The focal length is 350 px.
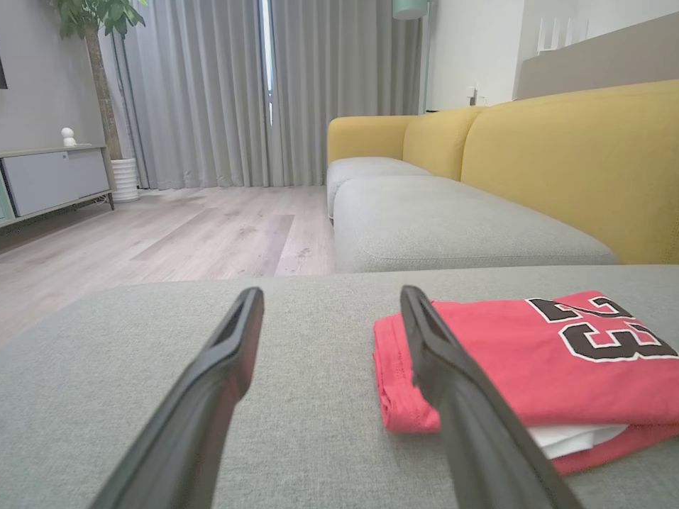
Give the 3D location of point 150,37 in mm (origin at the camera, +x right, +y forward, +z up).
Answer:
(-1801, 3258, 2068)

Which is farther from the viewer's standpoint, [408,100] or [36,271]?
[408,100]

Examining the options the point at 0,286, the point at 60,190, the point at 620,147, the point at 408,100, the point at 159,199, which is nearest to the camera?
the point at 620,147

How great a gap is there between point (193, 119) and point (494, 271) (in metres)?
3.741

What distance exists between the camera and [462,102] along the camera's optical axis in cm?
241.7

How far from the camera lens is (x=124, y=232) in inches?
81.55

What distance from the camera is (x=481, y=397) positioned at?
66 mm

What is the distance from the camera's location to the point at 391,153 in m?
2.777

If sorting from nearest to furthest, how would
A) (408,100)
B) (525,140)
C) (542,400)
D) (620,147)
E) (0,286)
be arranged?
1. (542,400)
2. (620,147)
3. (525,140)
4. (0,286)
5. (408,100)

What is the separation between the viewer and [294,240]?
1883mm

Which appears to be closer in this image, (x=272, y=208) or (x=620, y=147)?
(x=620, y=147)

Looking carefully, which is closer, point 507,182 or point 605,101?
point 605,101

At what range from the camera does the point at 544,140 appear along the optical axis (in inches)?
40.80

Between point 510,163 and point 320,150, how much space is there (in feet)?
8.730

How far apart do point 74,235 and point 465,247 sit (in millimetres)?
2278

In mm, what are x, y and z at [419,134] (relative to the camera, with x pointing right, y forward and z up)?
(531, 2344, 798)

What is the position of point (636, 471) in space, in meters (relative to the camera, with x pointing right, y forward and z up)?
(0.176, 0.195, -0.129)

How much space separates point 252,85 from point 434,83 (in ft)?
5.650

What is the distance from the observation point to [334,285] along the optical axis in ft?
1.470

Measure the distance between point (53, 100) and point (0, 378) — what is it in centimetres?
309.0

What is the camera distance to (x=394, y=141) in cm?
274.6

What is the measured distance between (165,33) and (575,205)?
381.4cm

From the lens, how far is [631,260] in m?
0.724
